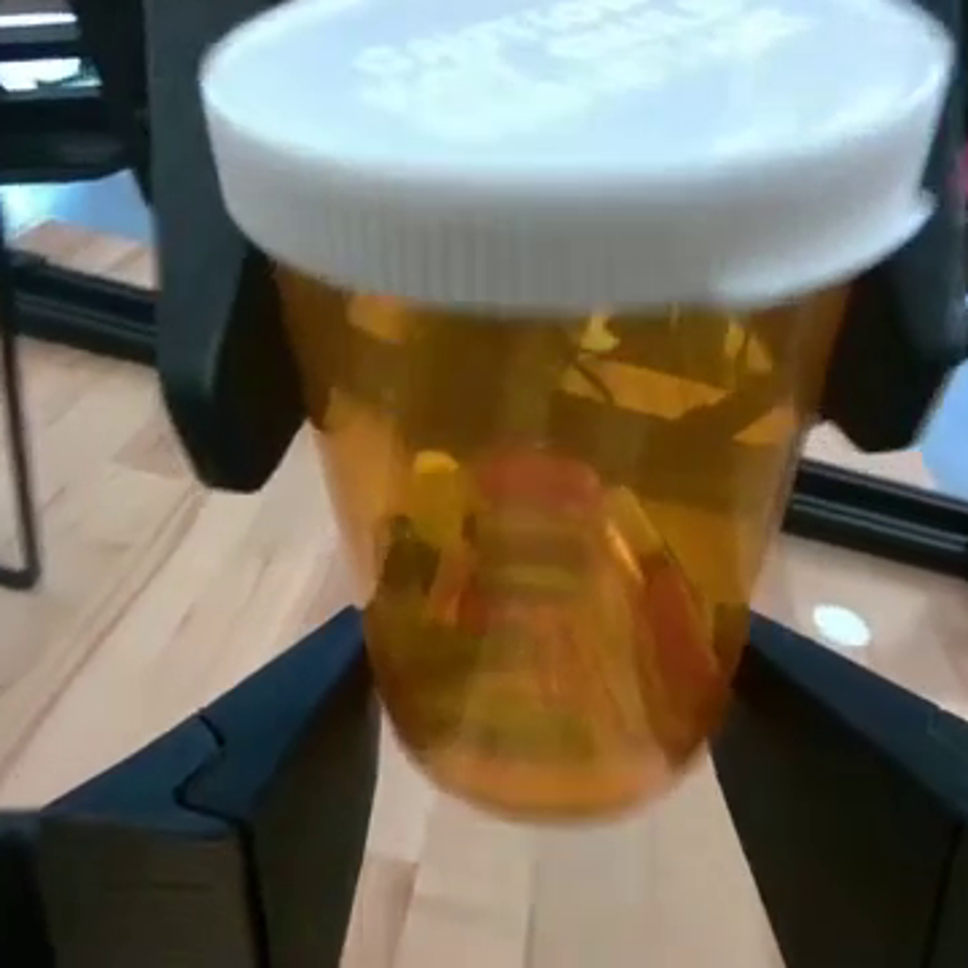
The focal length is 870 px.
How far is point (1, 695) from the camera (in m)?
0.348
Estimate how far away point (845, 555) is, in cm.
56.0
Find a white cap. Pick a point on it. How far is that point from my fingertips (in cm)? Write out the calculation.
Where the fingertips would meet: at (538, 643), depth ~ 11.0 cm
White cap: at (493, 151), depth ~ 4.7 cm
Ahead = object depth - fingertip depth = 4.7 - 11.0 = -6.3 cm
Right of the fingertips ~ -0.8 cm
Down from the fingertips ~ -3.7 cm
Distance = sqrt(ahead**2 + right**2 + down**2) = sqrt((-6.3)**2 + (-0.8)**2 + (-3.7)**2) = 7.3 cm
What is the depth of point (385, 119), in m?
0.051
